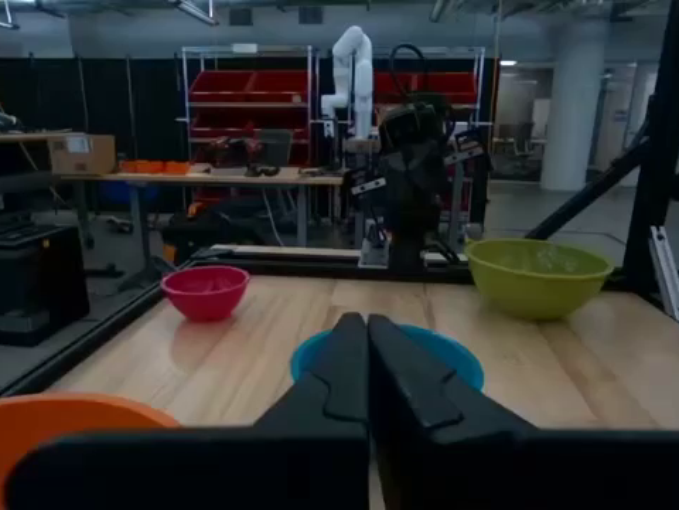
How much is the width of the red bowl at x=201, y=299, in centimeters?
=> 9.6 cm
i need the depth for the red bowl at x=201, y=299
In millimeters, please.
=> 570 mm
